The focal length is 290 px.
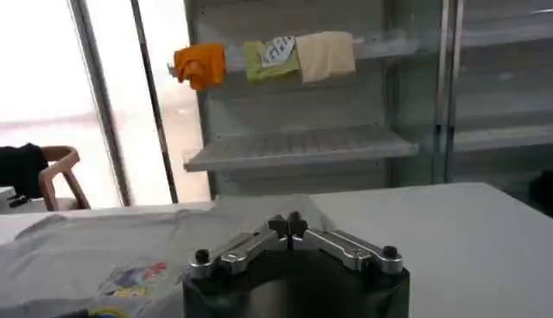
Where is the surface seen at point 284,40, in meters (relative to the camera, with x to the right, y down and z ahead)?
(0.017, -0.435, 1.000)

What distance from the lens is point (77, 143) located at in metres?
1.823

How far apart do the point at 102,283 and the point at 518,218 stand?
0.587 m

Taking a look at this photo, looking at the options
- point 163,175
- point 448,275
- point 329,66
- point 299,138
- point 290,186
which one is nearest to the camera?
point 448,275

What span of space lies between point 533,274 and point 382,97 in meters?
1.178

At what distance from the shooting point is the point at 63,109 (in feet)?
5.786

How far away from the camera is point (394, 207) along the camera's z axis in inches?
19.21

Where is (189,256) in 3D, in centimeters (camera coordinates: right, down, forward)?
(-12.7, 12.9, 40.3)

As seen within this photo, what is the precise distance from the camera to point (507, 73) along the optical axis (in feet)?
4.263

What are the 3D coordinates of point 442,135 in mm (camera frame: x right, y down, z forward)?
(542, -98, 946)

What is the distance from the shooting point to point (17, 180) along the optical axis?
1569mm

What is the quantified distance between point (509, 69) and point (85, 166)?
2.438 metres

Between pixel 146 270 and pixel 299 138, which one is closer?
pixel 146 270

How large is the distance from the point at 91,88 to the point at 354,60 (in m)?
1.565

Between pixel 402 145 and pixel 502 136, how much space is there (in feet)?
1.221

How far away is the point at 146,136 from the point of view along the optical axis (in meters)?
1.749

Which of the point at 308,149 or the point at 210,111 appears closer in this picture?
the point at 308,149

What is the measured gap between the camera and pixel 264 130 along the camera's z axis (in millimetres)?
1461

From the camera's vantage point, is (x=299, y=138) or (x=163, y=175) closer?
(x=299, y=138)

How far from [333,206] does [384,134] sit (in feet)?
2.758

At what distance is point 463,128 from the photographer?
126.8 centimetres

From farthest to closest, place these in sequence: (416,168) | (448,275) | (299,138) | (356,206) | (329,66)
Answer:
(299,138)
(416,168)
(329,66)
(356,206)
(448,275)

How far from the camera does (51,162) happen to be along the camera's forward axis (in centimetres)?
171.3
